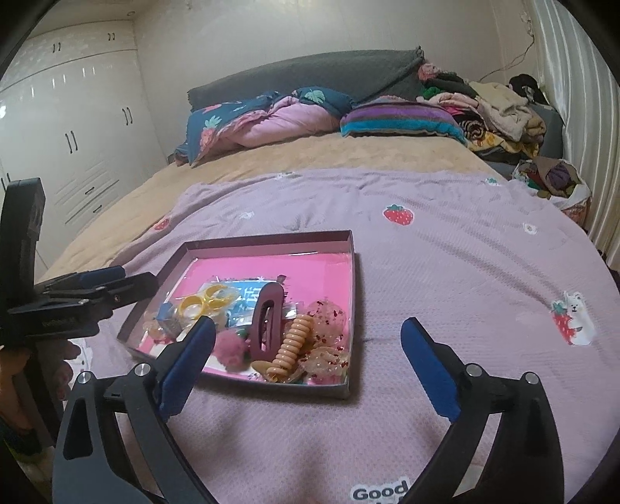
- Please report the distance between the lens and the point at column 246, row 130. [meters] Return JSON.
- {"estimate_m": 1.139}
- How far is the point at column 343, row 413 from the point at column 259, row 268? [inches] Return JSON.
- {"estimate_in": 9.6}
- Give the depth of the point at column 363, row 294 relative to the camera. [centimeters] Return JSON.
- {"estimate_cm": 28.7}
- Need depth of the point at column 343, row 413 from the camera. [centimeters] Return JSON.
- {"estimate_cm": 17.7}
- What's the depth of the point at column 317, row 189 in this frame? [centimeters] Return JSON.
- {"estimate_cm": 55.2}
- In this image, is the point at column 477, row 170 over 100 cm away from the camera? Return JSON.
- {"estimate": false}
